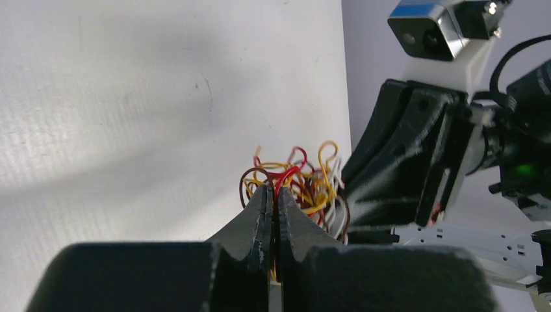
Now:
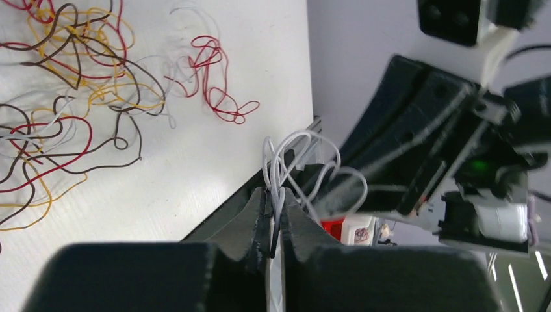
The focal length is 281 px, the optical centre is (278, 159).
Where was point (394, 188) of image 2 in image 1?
moved
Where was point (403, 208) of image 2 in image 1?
moved
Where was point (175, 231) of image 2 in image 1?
hidden
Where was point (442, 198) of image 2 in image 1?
[532, 237]
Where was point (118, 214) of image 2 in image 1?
hidden
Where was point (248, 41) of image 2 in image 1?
[298, 69]
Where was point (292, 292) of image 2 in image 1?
on the gripper
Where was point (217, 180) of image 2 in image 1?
hidden
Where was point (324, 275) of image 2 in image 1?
on the gripper
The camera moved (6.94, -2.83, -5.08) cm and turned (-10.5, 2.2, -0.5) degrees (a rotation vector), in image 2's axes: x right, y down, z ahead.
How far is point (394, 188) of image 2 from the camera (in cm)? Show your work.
Match in image 1: it moved, so can't triangulate
Estimated depth ≈ 20.1 cm
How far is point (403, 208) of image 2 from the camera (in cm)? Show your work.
Match in image 1: it moved, so can't triangulate
Estimated depth ≈ 20.2 cm
